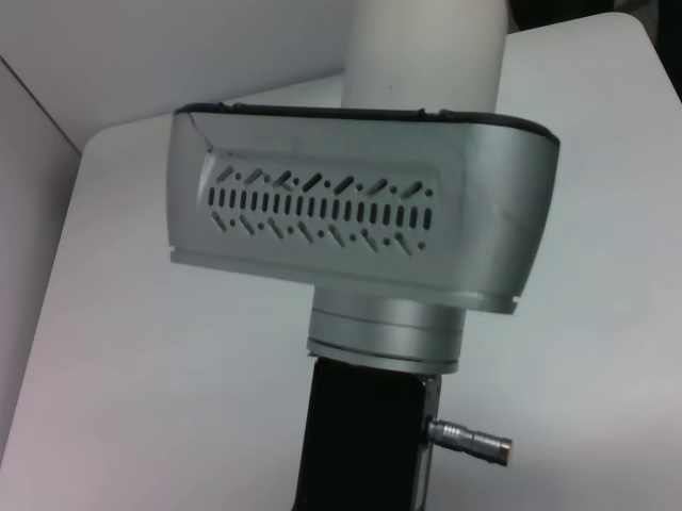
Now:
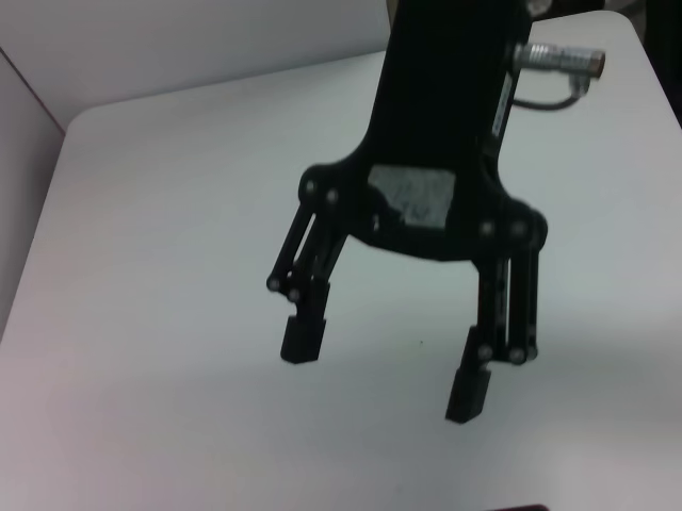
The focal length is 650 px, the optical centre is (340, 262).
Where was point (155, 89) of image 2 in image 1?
[167, 108]
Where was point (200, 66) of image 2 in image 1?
[211, 84]
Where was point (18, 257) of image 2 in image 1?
[38, 280]
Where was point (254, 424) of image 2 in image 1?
[274, 443]
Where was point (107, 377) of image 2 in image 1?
[128, 399]
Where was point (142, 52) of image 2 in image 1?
[153, 73]
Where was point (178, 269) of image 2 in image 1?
[195, 289]
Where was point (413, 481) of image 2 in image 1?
[435, 499]
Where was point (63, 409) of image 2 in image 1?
[86, 432]
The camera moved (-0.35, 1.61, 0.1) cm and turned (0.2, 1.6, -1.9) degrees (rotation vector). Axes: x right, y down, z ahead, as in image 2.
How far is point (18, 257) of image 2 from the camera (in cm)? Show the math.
Match in image 1: (38, 280)
Lens distortion: small
Without the rotation = (38, 280) rotated by (-0.2, -1.6, 1.9) degrees = (15, 272)
Disparity in y = 272 − 257 = 15 px
Pixels from centre = 272 − 262 = 10 px
Depth = (focal length × move down − pixels from centre × move ahead) / disparity = (650 × 1.61 − 10 × 0.1) / 15 = (1046.5 − 1) / 15 = 1045.5 / 15 = 69.7 cm
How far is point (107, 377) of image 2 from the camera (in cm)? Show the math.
Match in image 1: (128, 399)
Lens distortion: small
Without the rotation = (128, 399) rotated by (-0.2, -1.6, 1.9) degrees = (103, 395)
Disparity in y = 395 − 377 = 18 px
Pixels from centre = 395 − 262 = 133 px
Depth = (focal length × move down − pixels from centre × move ahead) / disparity = (650 × 1.61 − 133 × 0.1) / 18 = (1046.5 − 13.3) / 18 = 1033.2 / 18 = 57.4 cm
